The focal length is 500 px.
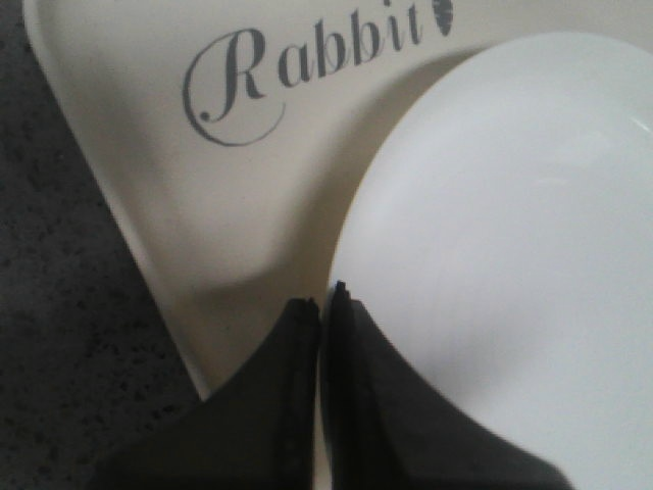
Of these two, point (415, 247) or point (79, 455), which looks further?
point (415, 247)

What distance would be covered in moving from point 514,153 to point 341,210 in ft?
0.229

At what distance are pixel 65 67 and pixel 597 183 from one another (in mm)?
180

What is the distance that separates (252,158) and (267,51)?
0.110 feet

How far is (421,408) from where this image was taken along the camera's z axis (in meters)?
0.075

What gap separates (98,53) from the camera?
133mm

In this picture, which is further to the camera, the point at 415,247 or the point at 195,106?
the point at 415,247

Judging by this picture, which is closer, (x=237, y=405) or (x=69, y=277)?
(x=237, y=405)

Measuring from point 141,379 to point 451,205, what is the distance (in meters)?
0.107

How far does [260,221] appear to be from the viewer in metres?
0.140

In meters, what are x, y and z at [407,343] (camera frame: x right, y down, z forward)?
(0.025, 0.038, 0.157)

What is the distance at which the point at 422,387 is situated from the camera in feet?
0.272

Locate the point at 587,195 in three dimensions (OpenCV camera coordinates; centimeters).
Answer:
(9.7, -1.0, 18.8)

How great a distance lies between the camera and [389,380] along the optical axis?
0.084 m

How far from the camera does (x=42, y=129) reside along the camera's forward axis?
0.421ft

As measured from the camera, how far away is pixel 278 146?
14.5cm

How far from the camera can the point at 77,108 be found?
0.405 feet

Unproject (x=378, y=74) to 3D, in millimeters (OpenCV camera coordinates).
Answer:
(16, -47, 158)

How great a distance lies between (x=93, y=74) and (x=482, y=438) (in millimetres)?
124

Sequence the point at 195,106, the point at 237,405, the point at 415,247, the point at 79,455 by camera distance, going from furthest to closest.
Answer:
1. the point at 415,247
2. the point at 195,106
3. the point at 79,455
4. the point at 237,405

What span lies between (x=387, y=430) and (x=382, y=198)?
3.79 inches

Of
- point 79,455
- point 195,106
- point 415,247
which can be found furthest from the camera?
point 415,247

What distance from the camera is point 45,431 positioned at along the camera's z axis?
118 mm
